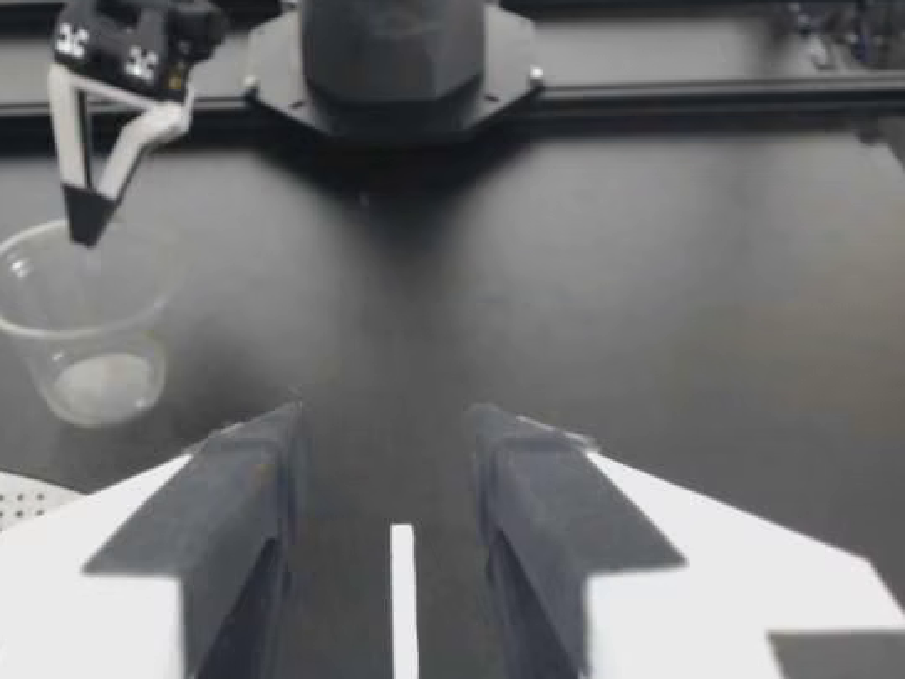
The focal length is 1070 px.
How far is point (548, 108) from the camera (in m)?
0.699
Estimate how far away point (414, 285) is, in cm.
58.8
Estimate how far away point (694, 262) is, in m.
0.597
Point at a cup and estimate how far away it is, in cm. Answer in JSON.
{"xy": [76, 307], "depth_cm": 53.9}
